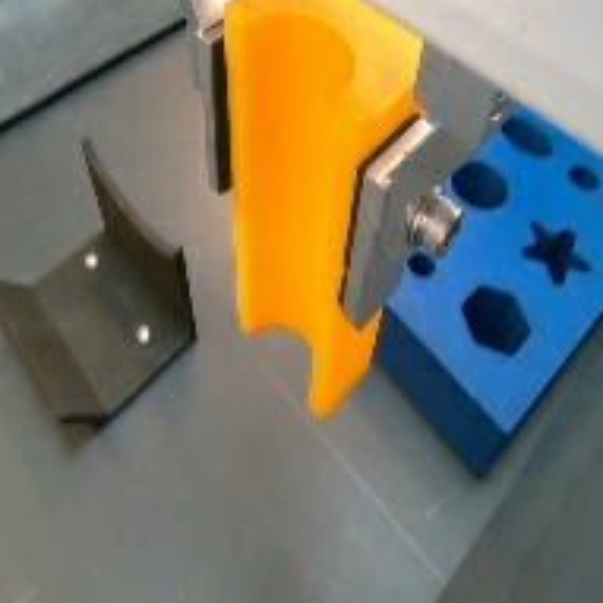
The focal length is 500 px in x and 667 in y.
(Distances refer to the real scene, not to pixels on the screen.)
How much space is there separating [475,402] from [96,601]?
0.789 ft

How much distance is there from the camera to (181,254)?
0.313 m

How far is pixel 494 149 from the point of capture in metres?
0.409

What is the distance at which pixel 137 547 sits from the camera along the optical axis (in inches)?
11.55

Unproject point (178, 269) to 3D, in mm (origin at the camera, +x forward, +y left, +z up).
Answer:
(318, 80, 15)

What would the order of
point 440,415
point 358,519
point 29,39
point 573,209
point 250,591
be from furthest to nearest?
point 29,39, point 573,209, point 440,415, point 358,519, point 250,591

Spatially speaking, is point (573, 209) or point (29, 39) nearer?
point (573, 209)

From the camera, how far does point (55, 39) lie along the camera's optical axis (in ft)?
1.646

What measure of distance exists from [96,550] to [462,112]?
0.943 ft

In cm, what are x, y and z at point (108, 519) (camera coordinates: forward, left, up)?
(30.0, 12.2, -10.3)

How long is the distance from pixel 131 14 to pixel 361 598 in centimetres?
50.2

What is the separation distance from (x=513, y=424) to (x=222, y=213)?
0.264 metres

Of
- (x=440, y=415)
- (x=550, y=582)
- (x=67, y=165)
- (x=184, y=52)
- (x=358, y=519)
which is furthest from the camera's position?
(x=184, y=52)

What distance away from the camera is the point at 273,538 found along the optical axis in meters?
0.301

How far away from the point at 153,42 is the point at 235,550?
450 mm

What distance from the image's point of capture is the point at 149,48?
55.7cm

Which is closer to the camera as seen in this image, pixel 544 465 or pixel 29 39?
pixel 544 465

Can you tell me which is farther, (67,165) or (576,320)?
(67,165)

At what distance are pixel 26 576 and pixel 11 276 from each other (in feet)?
0.633

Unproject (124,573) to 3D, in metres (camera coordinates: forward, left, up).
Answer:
(0.286, 0.106, -0.123)

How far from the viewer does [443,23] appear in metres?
0.074

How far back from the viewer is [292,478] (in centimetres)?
32.0

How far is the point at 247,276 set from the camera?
6.89 inches
